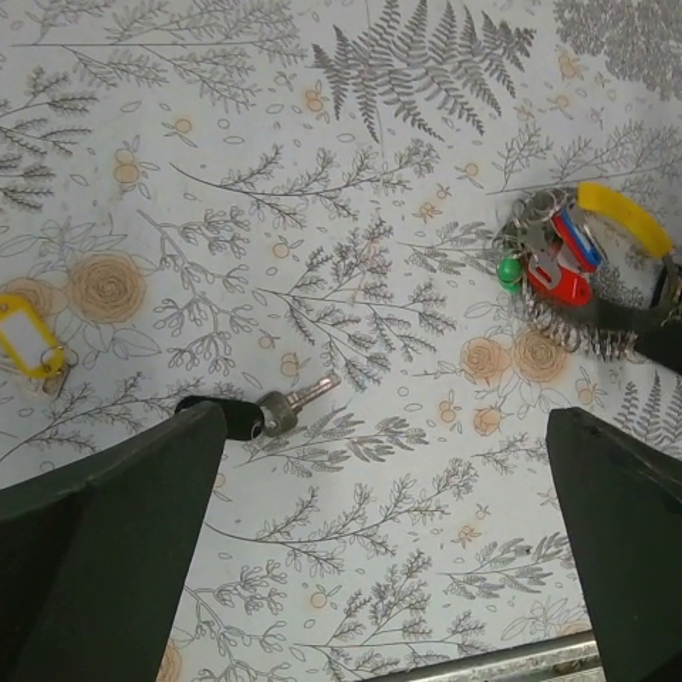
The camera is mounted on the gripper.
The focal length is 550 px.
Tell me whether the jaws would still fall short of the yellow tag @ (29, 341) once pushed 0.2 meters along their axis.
No.
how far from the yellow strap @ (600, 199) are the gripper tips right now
About 27.6 centimeters.
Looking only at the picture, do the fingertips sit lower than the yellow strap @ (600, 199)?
Yes.
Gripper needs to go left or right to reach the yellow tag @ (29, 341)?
I'd say left.
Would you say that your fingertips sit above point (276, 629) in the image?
Yes.
